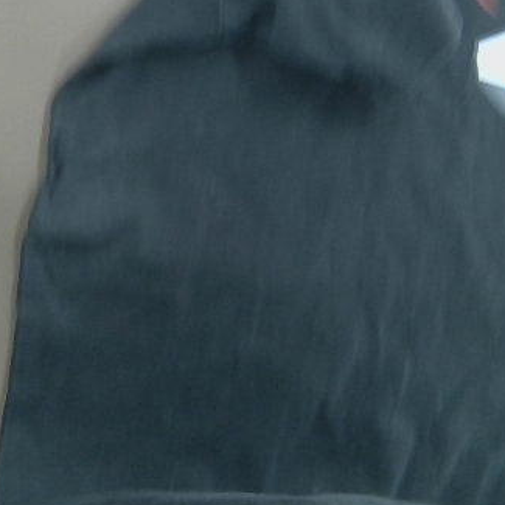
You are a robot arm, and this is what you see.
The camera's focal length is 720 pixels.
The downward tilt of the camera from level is 66°.
